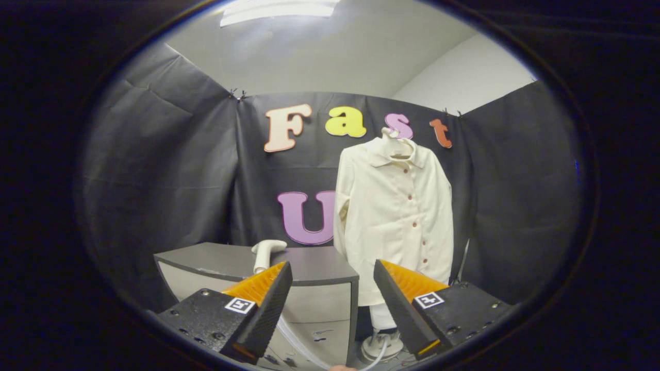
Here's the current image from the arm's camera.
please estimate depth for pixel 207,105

59.5 cm

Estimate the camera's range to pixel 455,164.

103.0 cm

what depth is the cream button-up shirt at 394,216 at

47.3 cm

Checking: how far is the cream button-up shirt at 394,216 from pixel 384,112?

88.0 cm

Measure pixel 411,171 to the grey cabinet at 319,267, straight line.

43.4 cm

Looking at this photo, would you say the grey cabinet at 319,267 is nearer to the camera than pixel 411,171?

Yes

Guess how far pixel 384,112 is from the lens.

98.3 cm

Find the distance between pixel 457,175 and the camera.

100.2 cm

